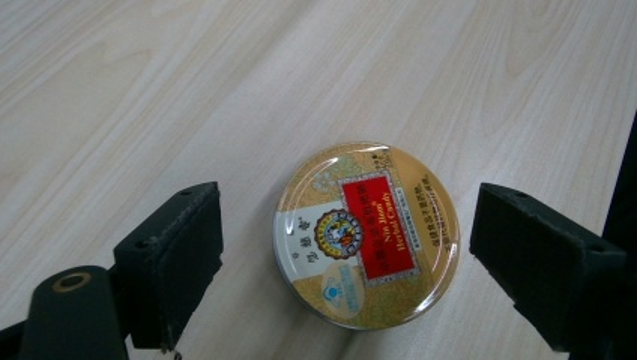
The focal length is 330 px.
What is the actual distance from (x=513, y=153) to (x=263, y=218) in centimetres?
12.8

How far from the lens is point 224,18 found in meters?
0.176

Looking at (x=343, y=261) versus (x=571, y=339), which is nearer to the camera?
(x=571, y=339)

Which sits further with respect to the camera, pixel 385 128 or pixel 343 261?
pixel 385 128

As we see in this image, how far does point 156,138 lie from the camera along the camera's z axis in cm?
15.1

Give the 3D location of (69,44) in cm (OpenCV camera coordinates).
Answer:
(-12.5, -6.9, 16.3)

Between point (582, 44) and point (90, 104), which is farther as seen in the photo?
point (582, 44)

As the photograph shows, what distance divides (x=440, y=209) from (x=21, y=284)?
0.546 feet

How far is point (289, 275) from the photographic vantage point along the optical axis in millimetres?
114

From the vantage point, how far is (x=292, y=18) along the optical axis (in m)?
0.180

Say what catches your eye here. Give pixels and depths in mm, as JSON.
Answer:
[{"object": "tin", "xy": [367, 231], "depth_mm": 121}]

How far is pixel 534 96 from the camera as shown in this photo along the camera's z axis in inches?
6.95

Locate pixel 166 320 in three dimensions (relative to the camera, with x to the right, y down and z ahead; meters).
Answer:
(-0.031, 0.028, 0.065)

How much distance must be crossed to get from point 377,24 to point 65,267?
0.625 feet

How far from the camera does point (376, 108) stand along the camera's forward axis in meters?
0.166

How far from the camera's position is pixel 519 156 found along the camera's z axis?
16.4cm

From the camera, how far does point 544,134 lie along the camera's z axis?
6.68 inches

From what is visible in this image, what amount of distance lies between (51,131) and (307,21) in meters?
0.136
